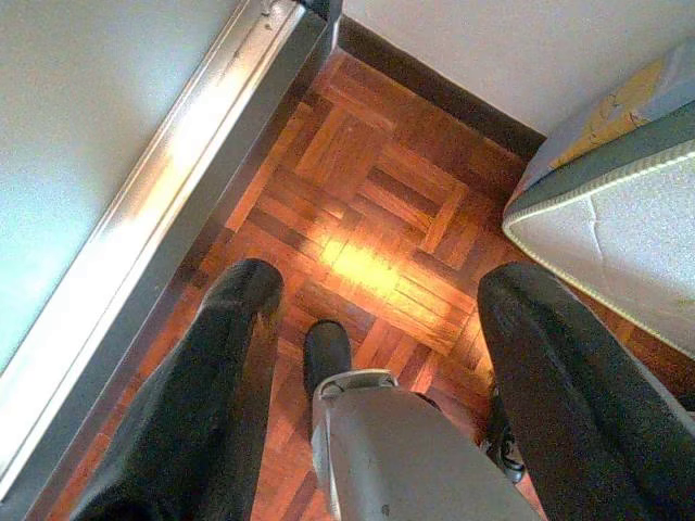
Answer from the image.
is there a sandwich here no
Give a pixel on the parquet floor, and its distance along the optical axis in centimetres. (369, 228), 67.3 cm
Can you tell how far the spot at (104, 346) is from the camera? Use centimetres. 52.5 cm
